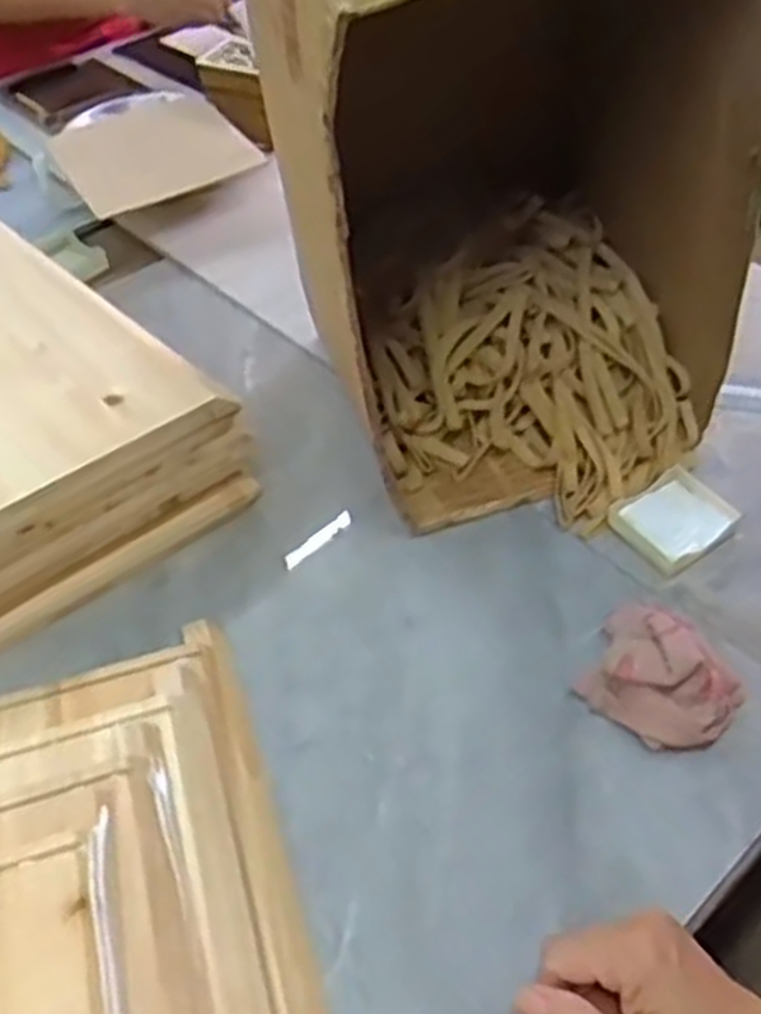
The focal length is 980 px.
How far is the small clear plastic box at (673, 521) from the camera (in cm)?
74.2
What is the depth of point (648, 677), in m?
0.61
